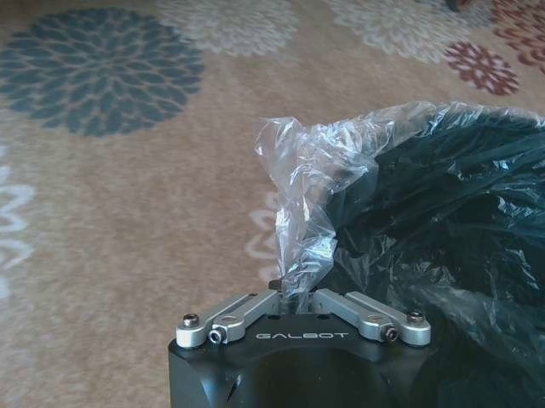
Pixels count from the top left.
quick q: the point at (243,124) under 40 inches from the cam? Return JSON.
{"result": true}
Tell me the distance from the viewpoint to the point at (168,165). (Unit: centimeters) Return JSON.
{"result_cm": 57.2}
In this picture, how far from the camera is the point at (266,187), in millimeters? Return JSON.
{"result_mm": 585}
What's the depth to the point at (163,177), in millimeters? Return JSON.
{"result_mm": 559}
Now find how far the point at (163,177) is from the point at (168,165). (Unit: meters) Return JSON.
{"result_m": 0.025}
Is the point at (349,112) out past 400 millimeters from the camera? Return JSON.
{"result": true}
